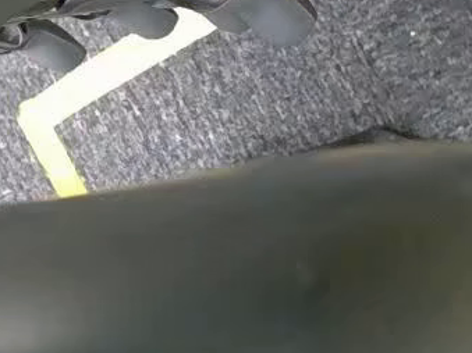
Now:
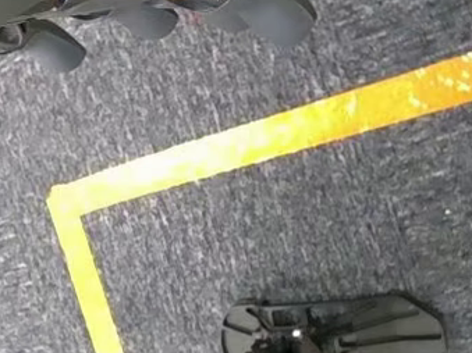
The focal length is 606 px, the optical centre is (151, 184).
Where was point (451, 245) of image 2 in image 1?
[422, 67]
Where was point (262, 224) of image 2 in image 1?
[233, 91]
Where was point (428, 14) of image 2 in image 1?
out of view
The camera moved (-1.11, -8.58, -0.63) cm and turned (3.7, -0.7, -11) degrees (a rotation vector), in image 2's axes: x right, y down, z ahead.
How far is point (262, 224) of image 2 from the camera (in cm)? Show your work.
Match in image 1: (233, 91)
Lens distortion: small
With the camera's turn undone = (233, 91) rotated by (-3.7, 0.7, 11) degrees = (252, 148)
Disparity in y = 148 - 224 = -76 px
Pixels from centre = 148 - 184 = -36 px
Depth = (focal length * move down - pixels from centre * move ahead) / disparity = (606 * (-8.58) - (-36) * (-0.63)) / (-76) = (-5199.48 - 22.68) / (-76) = -5222.16 / (-76) = 68.7 cm
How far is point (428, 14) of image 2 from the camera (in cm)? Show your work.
Match in image 1: out of view, so can't triangulate
Estimated depth ≈ 57.3 cm
